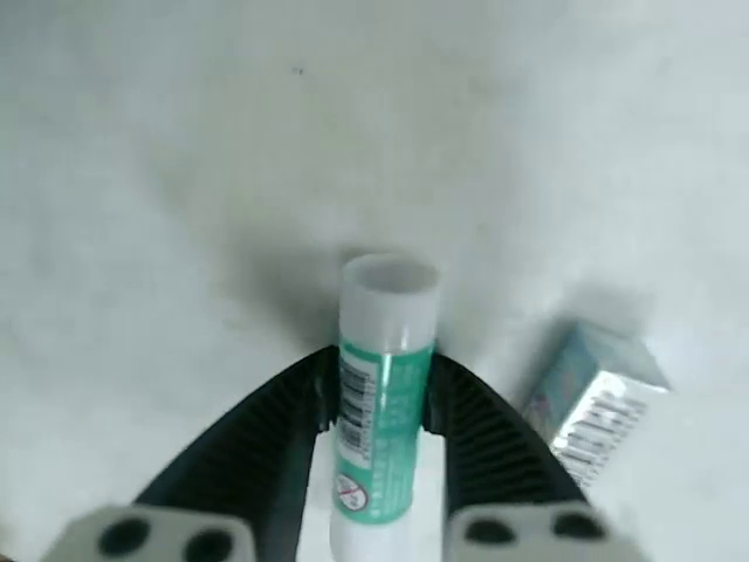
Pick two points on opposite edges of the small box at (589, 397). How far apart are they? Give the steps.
Physical size ≈ 2.1 cm
Edge pixels: (549, 365), (630, 431)
Size in pixels = √((630 − 549)² + (431 − 365)²) = 104 px
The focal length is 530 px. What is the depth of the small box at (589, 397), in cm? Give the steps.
Depth = focal length × physical size ÷ size in pixels = 530 × 2.1 ÷ 104 = 10.7 cm
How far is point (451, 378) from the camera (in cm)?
11.0
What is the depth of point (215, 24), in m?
0.094
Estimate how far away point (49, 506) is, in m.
0.168
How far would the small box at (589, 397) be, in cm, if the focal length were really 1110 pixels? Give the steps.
Depth = focal length × physical size ÷ size in pixels = 1110 × 2.1 ÷ 104 = 22.4 cm
